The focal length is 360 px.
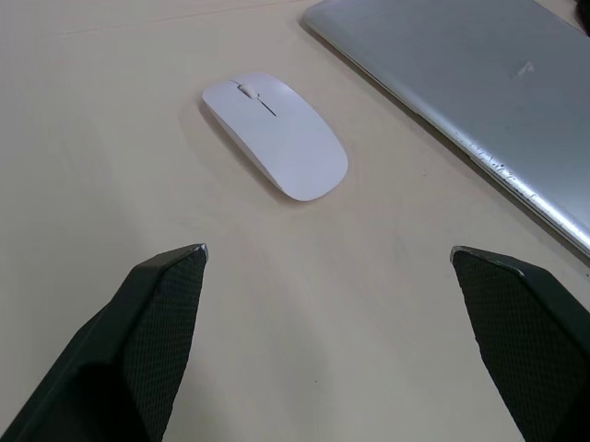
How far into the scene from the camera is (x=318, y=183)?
0.728 feet

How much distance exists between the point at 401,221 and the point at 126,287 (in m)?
0.184

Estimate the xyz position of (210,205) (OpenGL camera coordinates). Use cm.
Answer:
(-5.0, 0.9, -21.0)

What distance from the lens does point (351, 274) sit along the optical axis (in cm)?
20.0

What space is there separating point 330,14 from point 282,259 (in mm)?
235

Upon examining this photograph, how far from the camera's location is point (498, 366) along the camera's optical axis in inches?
3.09

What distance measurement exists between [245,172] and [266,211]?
31 mm

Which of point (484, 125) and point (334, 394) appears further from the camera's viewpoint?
point (484, 125)

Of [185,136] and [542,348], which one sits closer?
[542,348]

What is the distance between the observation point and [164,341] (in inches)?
2.78

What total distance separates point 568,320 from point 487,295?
22 mm

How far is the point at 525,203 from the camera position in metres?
0.243

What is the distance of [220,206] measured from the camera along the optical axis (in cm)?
21.1

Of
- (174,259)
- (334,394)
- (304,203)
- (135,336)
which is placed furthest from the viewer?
(304,203)

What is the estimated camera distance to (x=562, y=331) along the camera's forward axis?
0.060m

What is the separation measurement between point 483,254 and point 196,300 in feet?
0.240

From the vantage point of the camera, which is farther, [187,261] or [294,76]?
[294,76]

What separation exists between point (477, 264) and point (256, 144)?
159 mm

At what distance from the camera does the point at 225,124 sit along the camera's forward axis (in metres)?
0.228

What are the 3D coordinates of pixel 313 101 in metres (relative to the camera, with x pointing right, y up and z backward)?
(0.013, 0.089, -0.270)

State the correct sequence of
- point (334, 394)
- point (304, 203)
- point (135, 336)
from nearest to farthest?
point (135, 336) → point (334, 394) → point (304, 203)

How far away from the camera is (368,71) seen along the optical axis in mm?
282

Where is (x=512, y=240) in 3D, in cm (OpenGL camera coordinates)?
(13.9, -1.2, -23.1)
